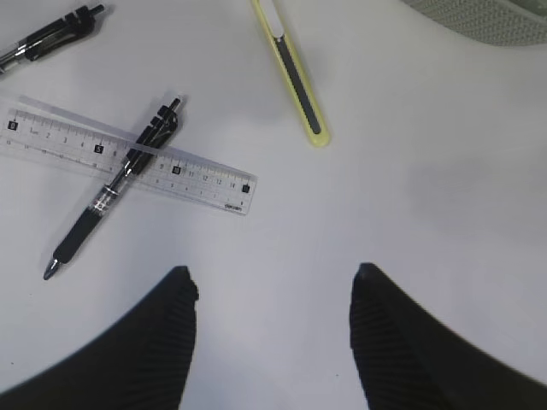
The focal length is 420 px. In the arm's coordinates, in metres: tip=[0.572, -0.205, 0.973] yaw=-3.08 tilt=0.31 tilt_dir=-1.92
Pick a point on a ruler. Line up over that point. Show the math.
Ruler: at (197, 179)
Going straight down, the gripper lands at: (234, 189)
Gap right in the image ≈ -0.025 m
Gap up in the image ≈ 0.009 m
Image right, in the arm's axes = (cos(yaw), sin(yaw)) = (cos(-3.08), sin(-3.08)) = (-0.998, -0.062)
Image up, in the arm's axes = (-sin(yaw), cos(yaw)) = (0.062, -0.998)
Move = gap right · image right + gap up · image up = -0.025 · (-0.998, -0.062) + 0.009 · (0.062, -0.998) = (0.026, -0.007) m
New position = tip + move = (0.572, -0.205) + (0.026, -0.007) = (0.598, -0.212) m
Distance to move = √(0.026² + (-0.007)²) = 0.027 m
Lined up to begin with (within 0.02 m)? 0.027 ≥ 0.02, so no
